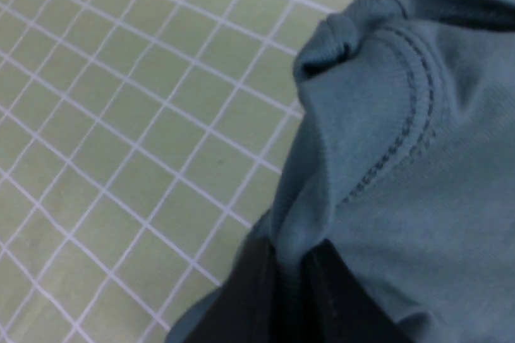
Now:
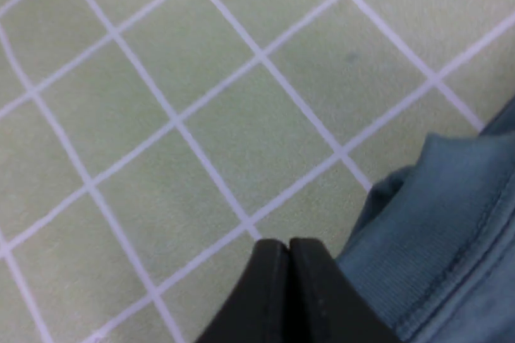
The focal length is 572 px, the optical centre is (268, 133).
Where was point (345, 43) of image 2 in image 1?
[206, 150]
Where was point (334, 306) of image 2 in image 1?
on the gripper
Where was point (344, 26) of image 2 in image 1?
[202, 141]
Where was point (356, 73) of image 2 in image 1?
[215, 163]
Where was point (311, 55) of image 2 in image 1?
[191, 163]
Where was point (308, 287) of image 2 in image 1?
on the gripper
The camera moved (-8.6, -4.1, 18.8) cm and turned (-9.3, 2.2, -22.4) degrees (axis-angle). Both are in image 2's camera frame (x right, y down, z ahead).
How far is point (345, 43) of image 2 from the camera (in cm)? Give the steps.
Match in image 1: (206, 150)
Lens distortion: small
With the camera's turn undone = (206, 150) rotated by (9.3, -2.2, 22.4) degrees = (200, 29)
Shift in x = 200 - 345 = -145 px
Pixels from centre = 200 - 268 = -68 px
Depth = (focal length · move right - pixels from centre · move ahead) / shift = (572 · (-8.6) - (-68) · 18.8) / (-145) = (-4919.2 - (-1278.4)) / (-145) = -3640.8 / (-145) = 25.1 cm
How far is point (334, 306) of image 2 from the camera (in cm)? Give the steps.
Match in image 1: it moves with the camera, so can't triangulate
Estimated depth ≈ 8.7 cm
